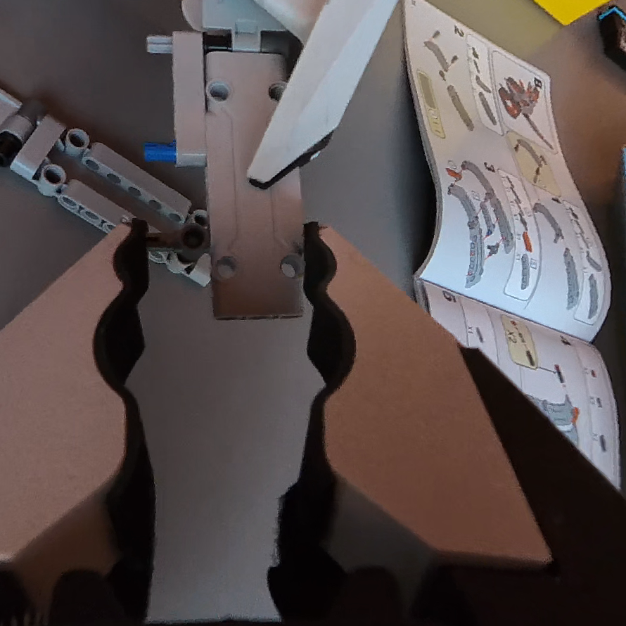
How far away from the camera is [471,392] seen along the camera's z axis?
8.9cm

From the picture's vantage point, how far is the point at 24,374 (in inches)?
3.24

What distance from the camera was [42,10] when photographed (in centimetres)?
18.0

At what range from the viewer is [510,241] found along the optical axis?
280mm

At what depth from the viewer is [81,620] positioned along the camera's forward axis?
2.22 inches
